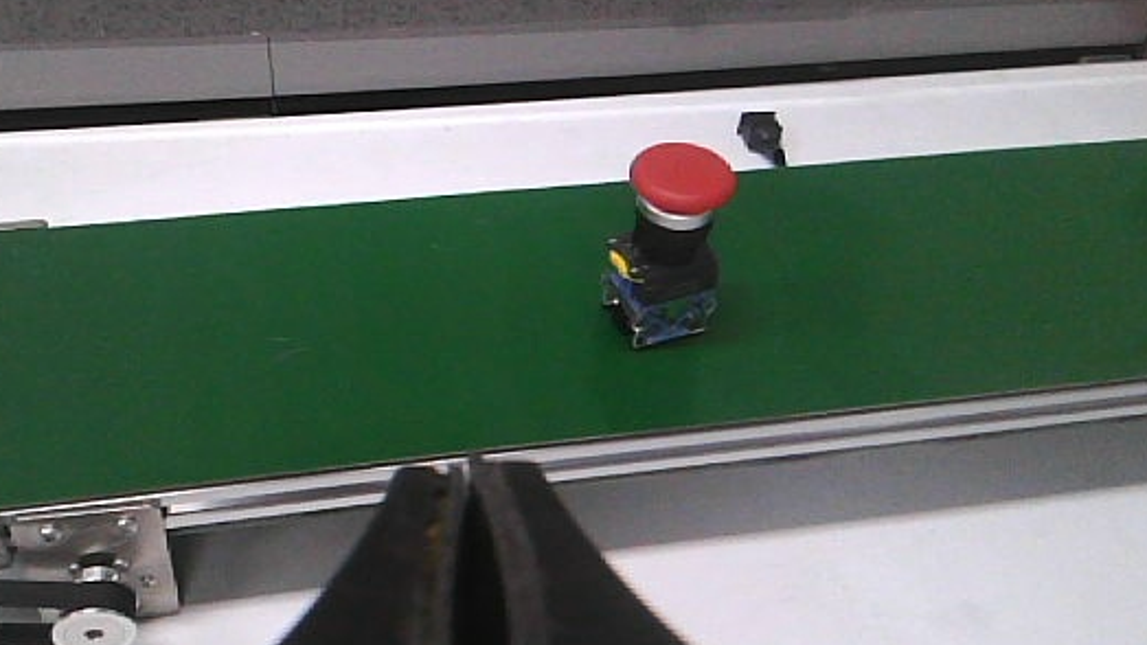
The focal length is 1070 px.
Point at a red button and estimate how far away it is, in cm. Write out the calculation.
Position in the image: (680, 176)
Opposite edges: (630, 178), (735, 178)
Size in pixels = 735 - 630 = 105 px
Physical size ≈ 3.7 cm
Depth = focal length · physical size / size in pixels = 1070 · 3.7 / 105 = 37.7 cm
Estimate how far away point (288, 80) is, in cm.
65.2
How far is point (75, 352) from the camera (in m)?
0.414
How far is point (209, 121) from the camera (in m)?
0.652
